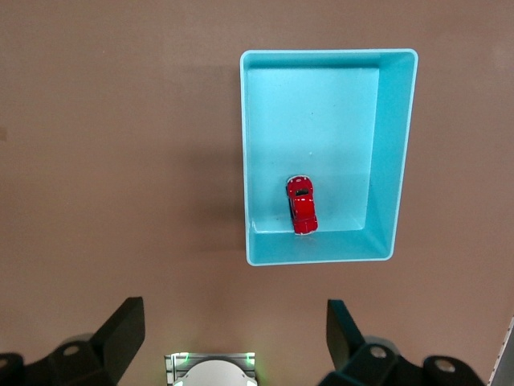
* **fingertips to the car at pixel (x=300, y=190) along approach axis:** 38.2 cm.
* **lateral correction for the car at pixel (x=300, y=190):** Right.
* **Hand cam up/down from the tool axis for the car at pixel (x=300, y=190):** Up.
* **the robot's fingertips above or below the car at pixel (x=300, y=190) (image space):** Below.
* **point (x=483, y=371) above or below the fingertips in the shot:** Below.
